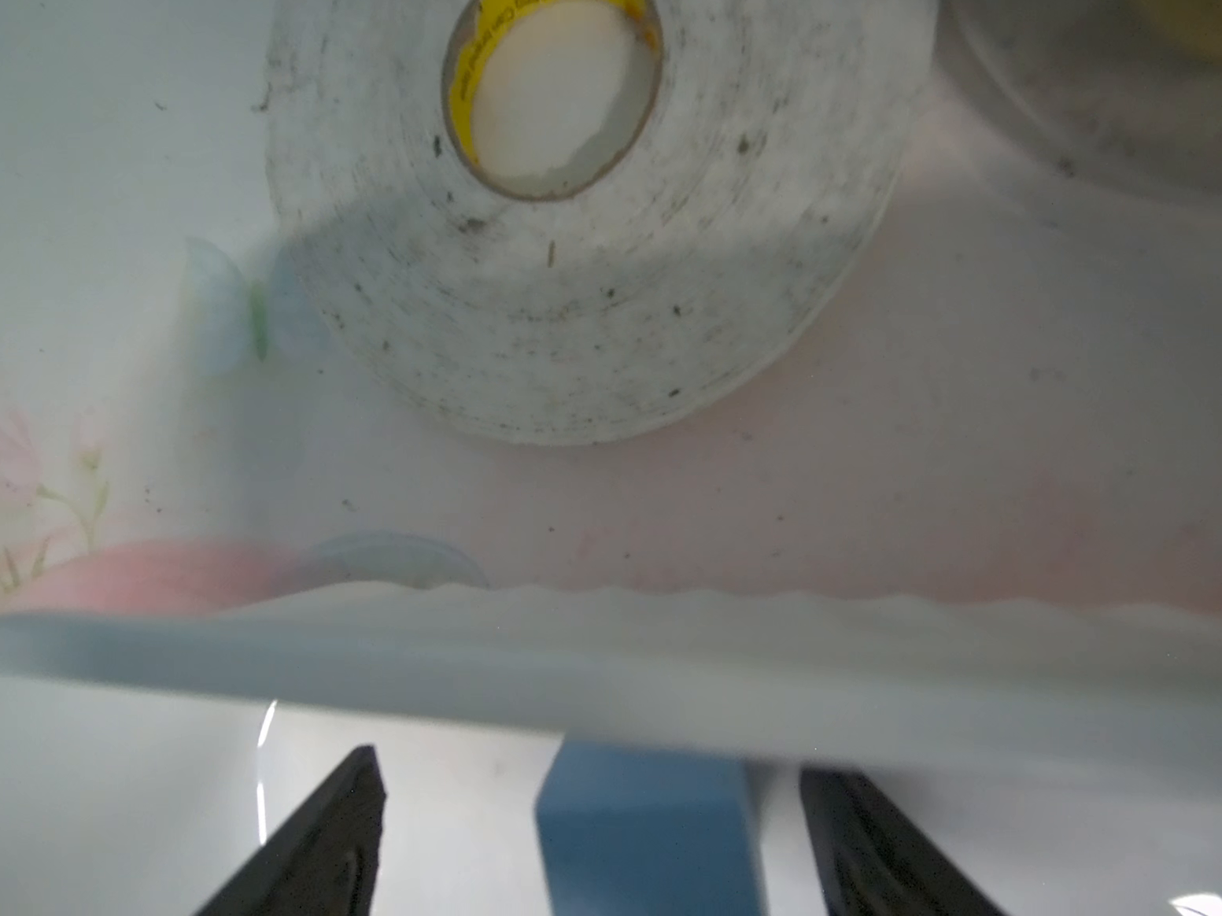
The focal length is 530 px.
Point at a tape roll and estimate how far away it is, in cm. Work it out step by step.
Pixel: (577, 201)
Edge pixels: (275, 208), (885, 208)
Size in pixels = 885 − 275 = 610 px
Physical size ≈ 12.2 cm
Distance from the camera = focal length × physical size / size in pixels = 530 × 12.2 / 610 = 10.6 cm
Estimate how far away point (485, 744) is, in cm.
10.9
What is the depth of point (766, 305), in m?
0.09
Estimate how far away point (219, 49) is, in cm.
13.0
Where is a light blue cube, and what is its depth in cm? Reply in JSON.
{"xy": [647, 829], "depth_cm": 7.3}
